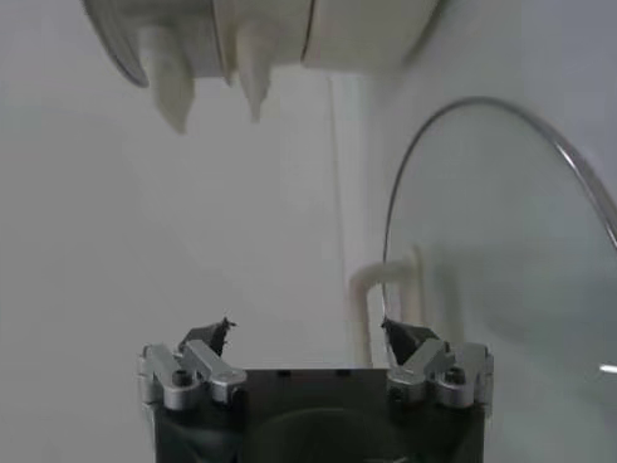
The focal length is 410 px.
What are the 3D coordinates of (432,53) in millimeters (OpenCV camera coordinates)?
(89, -127, 300)

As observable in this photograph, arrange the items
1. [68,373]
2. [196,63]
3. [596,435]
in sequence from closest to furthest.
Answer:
[596,435] < [196,63] < [68,373]

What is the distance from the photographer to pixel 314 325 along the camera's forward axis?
584 mm

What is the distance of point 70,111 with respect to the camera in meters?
0.524

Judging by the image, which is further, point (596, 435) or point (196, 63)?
point (196, 63)

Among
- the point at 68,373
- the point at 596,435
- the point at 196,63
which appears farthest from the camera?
the point at 68,373

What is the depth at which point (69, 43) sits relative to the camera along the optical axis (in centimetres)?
53.2

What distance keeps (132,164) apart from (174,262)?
0.140m

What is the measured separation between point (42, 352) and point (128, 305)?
0.118 metres

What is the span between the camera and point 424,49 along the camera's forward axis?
0.313 metres

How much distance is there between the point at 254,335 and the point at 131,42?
1.294 ft

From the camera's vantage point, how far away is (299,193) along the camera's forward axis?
0.585m

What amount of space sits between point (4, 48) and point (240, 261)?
1.371 feet

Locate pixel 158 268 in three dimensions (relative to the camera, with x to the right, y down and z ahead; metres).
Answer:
(-0.194, 0.048, 0.525)

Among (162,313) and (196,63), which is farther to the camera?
(162,313)

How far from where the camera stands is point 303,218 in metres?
0.583

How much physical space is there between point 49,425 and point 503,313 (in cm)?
53.6

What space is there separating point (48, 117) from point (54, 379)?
13.15 inches

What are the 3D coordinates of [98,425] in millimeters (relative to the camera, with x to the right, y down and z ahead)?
(-265, 245, 502)

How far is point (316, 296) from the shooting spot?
586 mm

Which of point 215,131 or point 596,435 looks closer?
point 596,435

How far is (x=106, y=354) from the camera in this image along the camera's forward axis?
0.505 meters

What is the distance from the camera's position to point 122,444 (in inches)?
19.99
